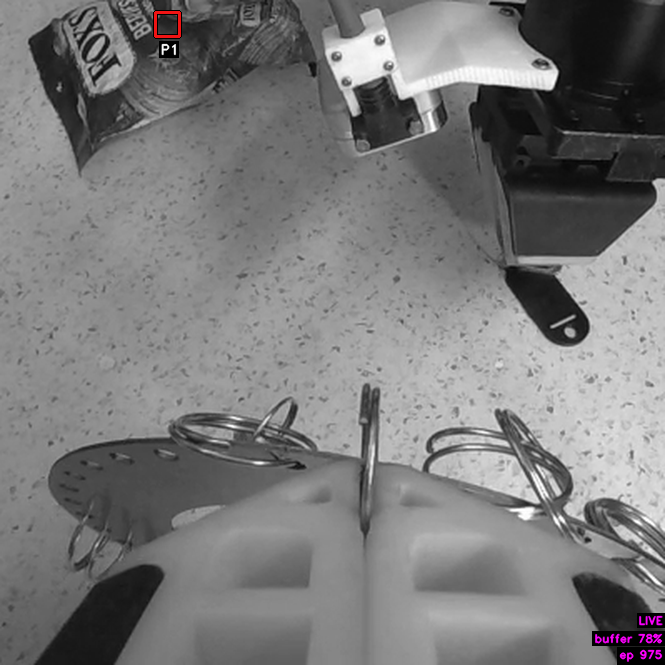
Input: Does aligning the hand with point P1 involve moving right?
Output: No.
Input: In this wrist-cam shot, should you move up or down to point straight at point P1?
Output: up
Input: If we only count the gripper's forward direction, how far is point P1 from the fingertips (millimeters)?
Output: 307
